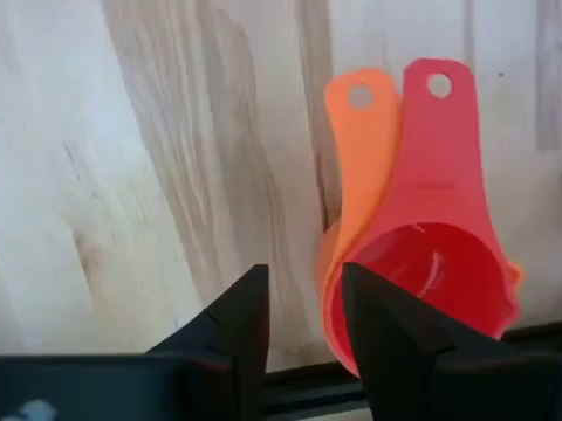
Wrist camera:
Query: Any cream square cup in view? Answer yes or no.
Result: No
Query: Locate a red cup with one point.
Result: x=425, y=275
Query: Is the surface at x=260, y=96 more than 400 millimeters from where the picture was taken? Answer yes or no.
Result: No
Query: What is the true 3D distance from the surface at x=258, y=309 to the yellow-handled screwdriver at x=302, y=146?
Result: Not in this picture
